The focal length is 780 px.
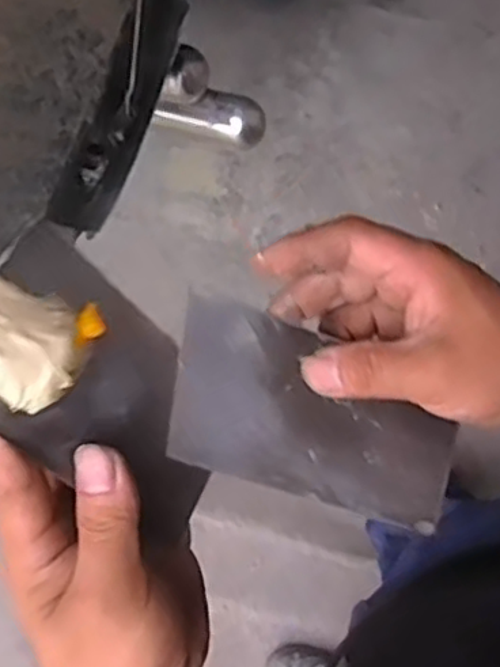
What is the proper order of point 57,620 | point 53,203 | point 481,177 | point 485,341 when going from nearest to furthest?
point 57,620 < point 485,341 < point 53,203 < point 481,177

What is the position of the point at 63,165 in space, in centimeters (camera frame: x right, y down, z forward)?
(-19.1, -17.0, 82.0)

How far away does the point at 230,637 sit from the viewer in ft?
4.217

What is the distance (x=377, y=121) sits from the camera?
160.4cm

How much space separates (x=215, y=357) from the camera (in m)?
0.334

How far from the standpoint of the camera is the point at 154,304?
1545mm

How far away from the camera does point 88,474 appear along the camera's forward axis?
283 mm

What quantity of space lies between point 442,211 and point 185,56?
0.618 meters

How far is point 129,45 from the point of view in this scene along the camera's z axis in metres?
0.879

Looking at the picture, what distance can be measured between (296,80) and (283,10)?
546 millimetres

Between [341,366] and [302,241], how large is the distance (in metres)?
0.056

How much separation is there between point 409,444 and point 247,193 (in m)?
1.283

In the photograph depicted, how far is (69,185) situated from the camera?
0.832 meters

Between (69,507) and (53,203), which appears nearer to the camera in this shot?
(69,507)

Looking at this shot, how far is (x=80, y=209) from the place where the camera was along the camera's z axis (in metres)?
0.847

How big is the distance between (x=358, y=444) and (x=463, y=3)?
1.666m

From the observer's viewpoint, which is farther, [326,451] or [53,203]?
[53,203]

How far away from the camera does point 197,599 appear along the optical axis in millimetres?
326

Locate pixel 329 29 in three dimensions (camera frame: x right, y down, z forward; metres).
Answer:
(0.174, -0.653, 1.750)

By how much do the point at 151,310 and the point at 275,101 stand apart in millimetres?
505

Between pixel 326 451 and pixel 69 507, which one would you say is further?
pixel 326 451

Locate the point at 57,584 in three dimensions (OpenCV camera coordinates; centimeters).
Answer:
(-7.0, 9.3, 28.0)

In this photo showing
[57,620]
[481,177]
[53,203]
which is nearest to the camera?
[57,620]
